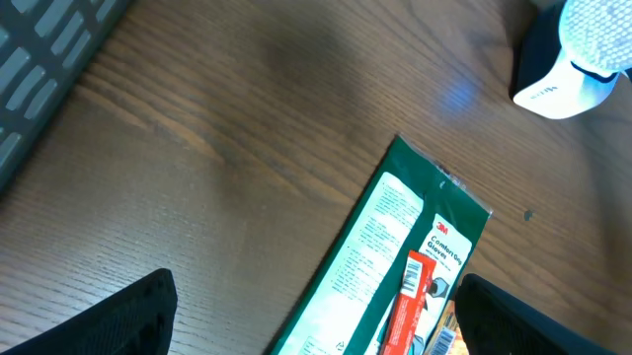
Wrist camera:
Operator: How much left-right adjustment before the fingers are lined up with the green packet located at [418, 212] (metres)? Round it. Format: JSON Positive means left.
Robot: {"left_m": -0.10}
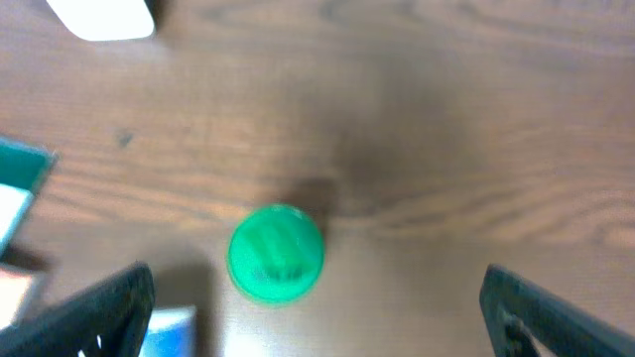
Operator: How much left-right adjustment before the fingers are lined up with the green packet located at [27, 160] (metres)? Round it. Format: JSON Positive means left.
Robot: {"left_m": 0.28}
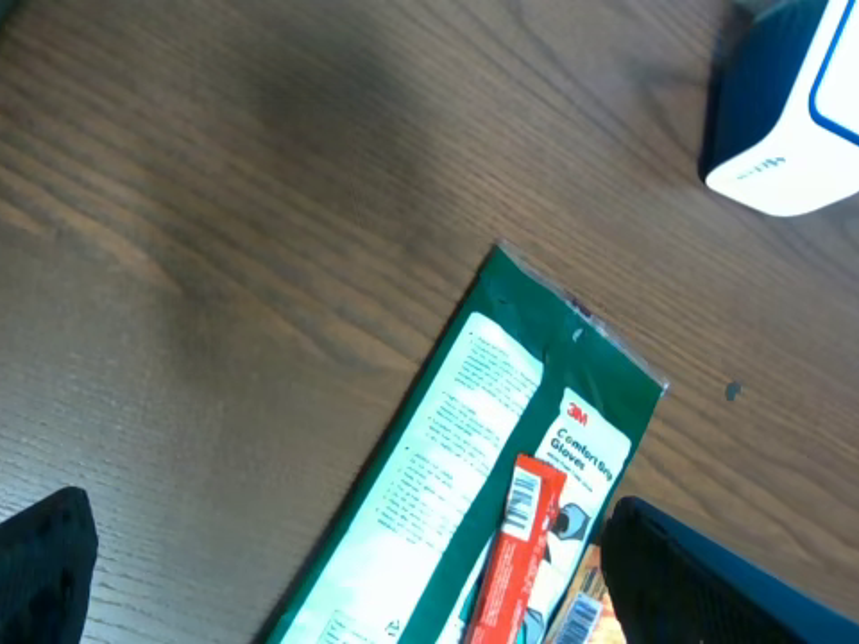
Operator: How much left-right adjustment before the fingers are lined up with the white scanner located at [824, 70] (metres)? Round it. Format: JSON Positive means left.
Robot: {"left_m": -0.27}
